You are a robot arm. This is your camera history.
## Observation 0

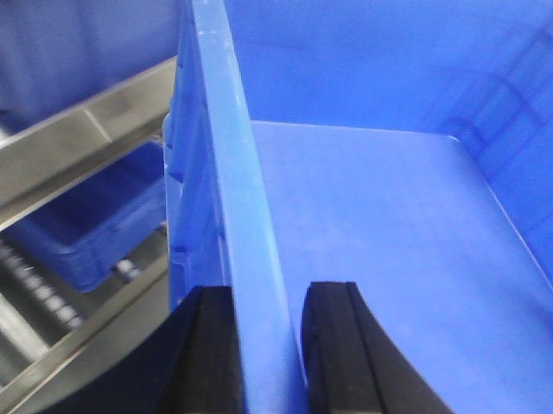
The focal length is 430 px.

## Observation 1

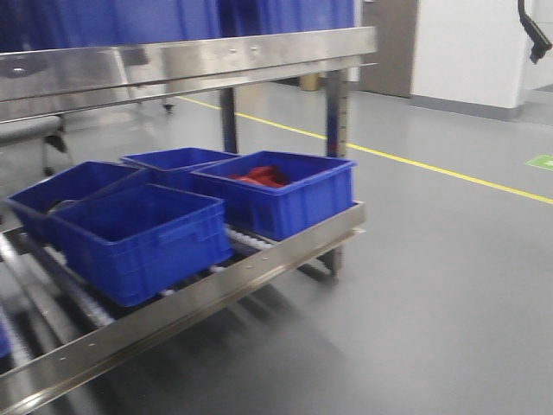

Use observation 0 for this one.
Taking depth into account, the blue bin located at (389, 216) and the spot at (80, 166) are 34 centimeters apart.
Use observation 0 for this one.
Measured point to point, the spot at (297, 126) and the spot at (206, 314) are 31 centimeters apart.
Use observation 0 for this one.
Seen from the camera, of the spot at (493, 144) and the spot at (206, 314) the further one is the spot at (493, 144).
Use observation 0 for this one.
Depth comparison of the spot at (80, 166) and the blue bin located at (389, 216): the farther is the spot at (80, 166).
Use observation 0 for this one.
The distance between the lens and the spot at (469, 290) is 34 centimeters.
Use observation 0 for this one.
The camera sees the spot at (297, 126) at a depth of 39 centimeters.
